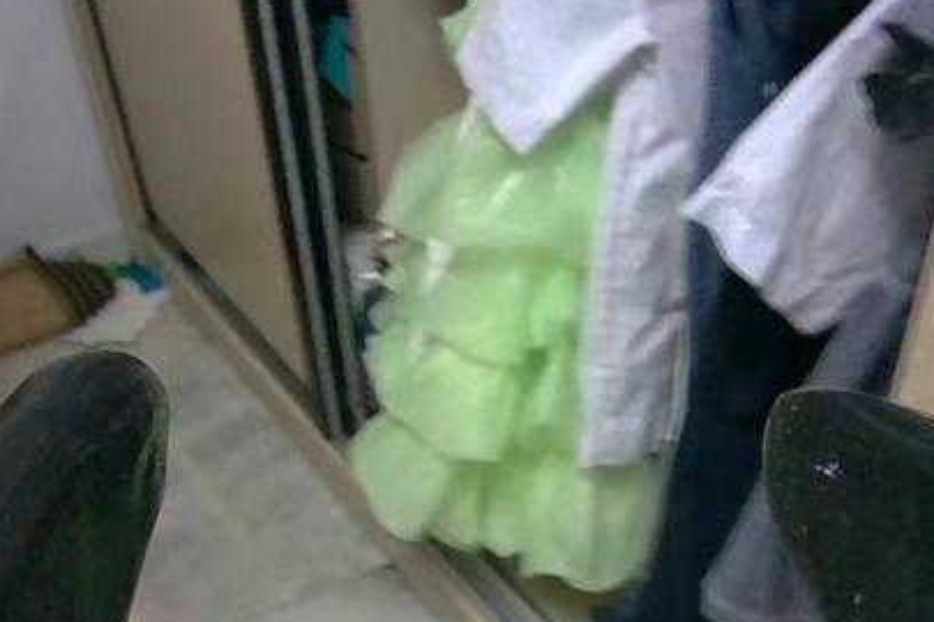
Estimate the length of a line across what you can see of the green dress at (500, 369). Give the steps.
True size ≈ 39.1 cm
Edge pixels: (478, 108), (518, 565)
Size in pixels = √((518 - 478)² + (565 - 108)²) = 459 px
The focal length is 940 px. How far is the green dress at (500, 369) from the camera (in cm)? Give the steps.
Depth = focal length × true size / size in pixels = 940 × 39.1 / 459 = 80.1 cm
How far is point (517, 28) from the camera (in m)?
0.683
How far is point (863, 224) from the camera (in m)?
0.530
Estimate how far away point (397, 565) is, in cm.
114.2
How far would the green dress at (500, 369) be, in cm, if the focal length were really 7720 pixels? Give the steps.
Depth = focal length × true size / size in pixels = 7720 × 39.1 / 459 = 657.6 cm
